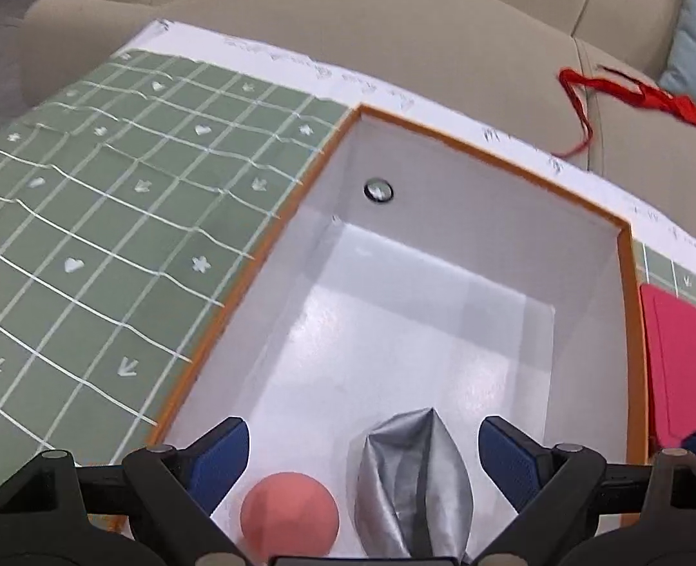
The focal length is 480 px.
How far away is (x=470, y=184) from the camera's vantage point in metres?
0.324

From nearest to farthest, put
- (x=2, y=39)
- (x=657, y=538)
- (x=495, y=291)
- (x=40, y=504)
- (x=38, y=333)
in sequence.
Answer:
(x=657, y=538) < (x=40, y=504) < (x=38, y=333) < (x=495, y=291) < (x=2, y=39)

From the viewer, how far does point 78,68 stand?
659 millimetres

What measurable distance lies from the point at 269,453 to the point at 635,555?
0.794 ft

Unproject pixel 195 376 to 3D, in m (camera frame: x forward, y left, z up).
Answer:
(0.180, 0.060, -0.036)

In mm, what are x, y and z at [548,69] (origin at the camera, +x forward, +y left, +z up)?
(720, -341, 373)

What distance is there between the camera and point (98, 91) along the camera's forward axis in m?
0.453

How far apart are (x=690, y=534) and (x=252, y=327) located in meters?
0.224

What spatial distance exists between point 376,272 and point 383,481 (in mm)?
165

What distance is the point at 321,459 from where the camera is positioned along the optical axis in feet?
0.896

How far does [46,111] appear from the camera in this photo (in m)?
0.419

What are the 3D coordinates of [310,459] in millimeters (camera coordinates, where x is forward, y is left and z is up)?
(272, 23, -105)

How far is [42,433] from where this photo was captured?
0.793 ft

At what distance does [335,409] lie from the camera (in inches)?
11.63

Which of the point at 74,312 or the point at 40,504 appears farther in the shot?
the point at 74,312

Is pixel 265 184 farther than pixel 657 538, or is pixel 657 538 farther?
pixel 265 184

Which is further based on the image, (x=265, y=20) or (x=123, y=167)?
(x=265, y=20)

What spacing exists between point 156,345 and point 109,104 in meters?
0.299

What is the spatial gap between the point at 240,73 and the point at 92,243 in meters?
0.286

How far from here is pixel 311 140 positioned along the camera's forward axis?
0.454m

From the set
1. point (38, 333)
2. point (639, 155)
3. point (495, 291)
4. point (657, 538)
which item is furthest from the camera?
point (639, 155)

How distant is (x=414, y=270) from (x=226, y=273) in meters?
0.143

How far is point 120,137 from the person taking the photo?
16.11 inches
